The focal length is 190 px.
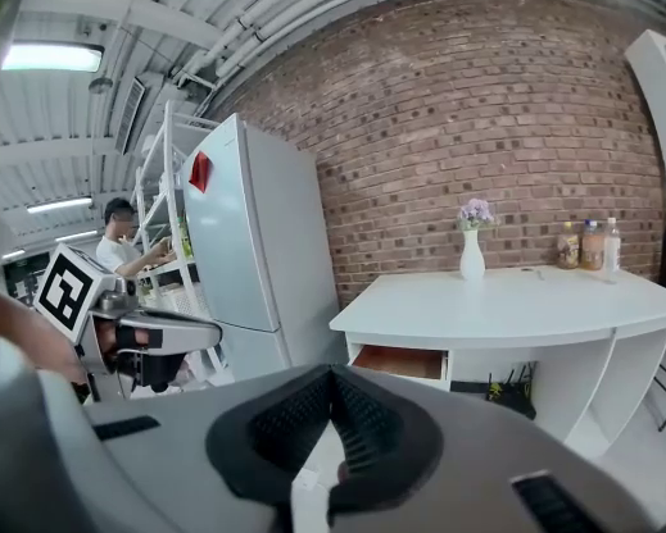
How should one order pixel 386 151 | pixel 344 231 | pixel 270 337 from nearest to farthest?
1. pixel 270 337
2. pixel 386 151
3. pixel 344 231

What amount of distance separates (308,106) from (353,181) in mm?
625

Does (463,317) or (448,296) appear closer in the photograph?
(463,317)

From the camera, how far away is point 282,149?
81.4cm

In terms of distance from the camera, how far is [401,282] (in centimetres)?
87.9

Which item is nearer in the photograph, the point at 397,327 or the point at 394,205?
the point at 397,327

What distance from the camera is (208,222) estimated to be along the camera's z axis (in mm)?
755

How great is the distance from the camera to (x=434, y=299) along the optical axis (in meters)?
0.614

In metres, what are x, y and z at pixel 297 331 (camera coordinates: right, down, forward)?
(-0.159, 0.286, 0.822)

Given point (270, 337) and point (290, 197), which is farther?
point (290, 197)

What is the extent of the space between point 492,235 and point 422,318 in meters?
0.637

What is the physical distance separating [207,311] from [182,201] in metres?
0.697

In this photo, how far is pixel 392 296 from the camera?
0.722 m

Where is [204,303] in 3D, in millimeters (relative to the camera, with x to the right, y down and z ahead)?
(-848, 237, 1138)

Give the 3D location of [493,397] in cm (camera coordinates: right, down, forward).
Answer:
(88.4, 72.2, 75.1)

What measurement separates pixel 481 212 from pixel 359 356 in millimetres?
709

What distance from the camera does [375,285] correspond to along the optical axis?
91.5 cm

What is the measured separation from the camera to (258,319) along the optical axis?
2.369 ft

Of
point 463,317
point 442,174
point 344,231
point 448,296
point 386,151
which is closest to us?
point 463,317

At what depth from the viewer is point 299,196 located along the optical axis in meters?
0.911

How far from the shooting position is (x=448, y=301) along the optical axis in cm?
57.0

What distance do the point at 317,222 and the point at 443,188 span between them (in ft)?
2.194

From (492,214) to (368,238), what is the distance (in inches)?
25.27
